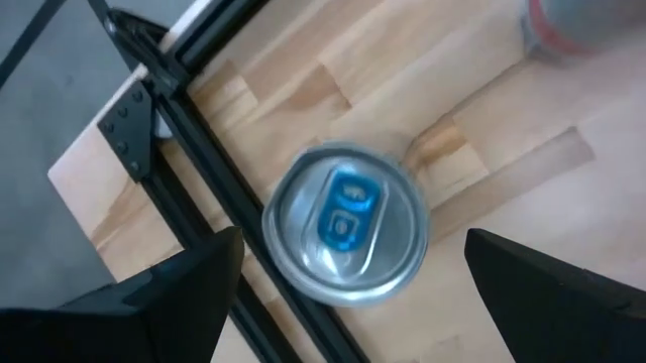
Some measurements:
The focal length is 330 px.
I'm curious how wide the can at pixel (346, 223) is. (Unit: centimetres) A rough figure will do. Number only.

5

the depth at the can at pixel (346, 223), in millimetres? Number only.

99

